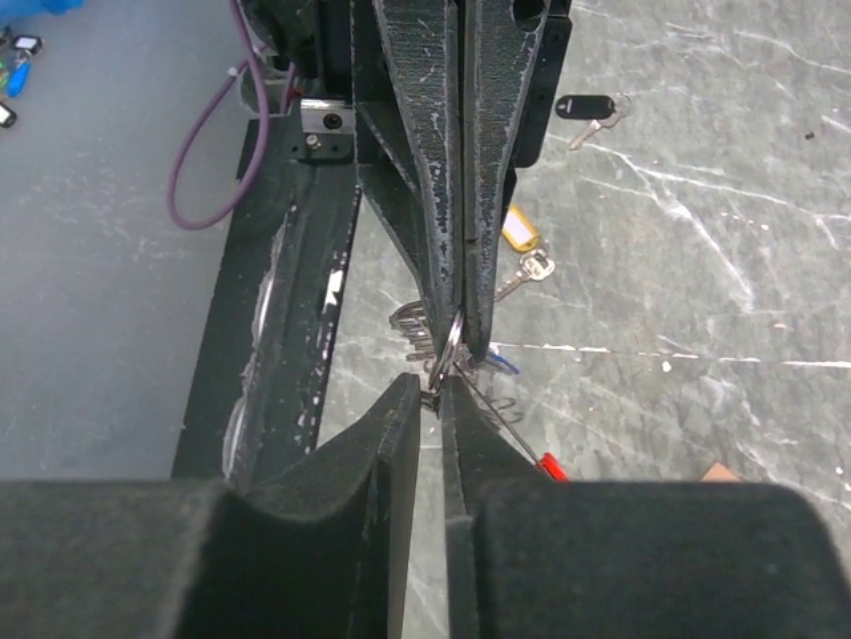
- Am I, at my fingertips, closer than 30 centimetres to the black-tagged key near 579,107? Yes or no?
- no
- Does the TCP fall short of the yellow-tagged key near 520,232 after 13 centimetres along its heading? Yes or no?
- yes
- Check: the yellow-tagged key near 520,232 lies to the left of the end effector? Yes or no?
- no
